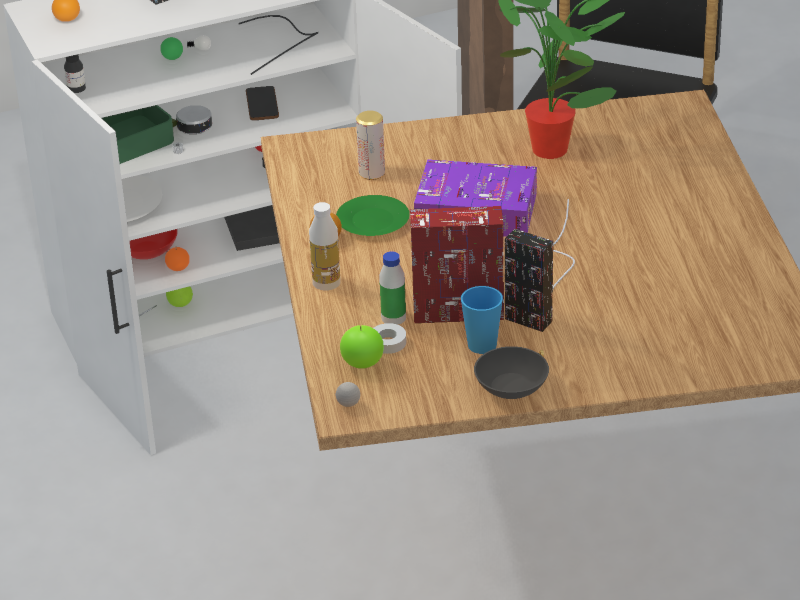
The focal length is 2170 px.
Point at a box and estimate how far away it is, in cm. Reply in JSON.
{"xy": [454, 258], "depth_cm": 386.3}
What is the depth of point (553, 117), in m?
4.34
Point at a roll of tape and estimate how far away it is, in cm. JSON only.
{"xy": [394, 334], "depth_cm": 390.5}
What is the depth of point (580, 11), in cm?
418.5
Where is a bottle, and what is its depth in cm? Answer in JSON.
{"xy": [324, 249], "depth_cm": 398.4}
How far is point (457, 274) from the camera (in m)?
3.88
